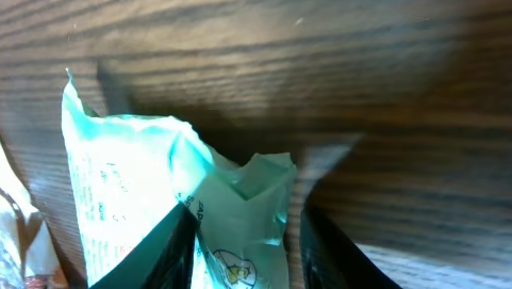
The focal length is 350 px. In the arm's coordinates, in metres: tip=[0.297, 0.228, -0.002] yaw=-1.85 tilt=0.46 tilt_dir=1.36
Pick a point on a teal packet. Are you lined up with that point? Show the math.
Teal packet: pixel (144, 164)
Spot straight below the gripper: (250, 222)
Offset right in the picture ≈ -0.027 m
Offset up in the picture ≈ 0.016 m
Picture right, in the arm's axes = (cos(yaw), sin(yaw)) = (cos(-1.85), sin(-1.85)) = (-0.276, -0.961)
Picture up, in the arm's axes = (-sin(yaw), cos(yaw)) = (0.961, -0.276)
Move = offset right × picture right + offset up × picture up = -0.027 × (-0.276, -0.961) + 0.016 × (0.961, -0.276) = (0.023, 0.022) m
Target = tip + move = (0.297, 0.228) + (0.023, 0.022) = (0.320, 0.250) m
Length of the move = √(0.023² + 0.022²) = 0.032 m
Lined up (within 0.02 m)? 0.032 ≥ 0.02, so no
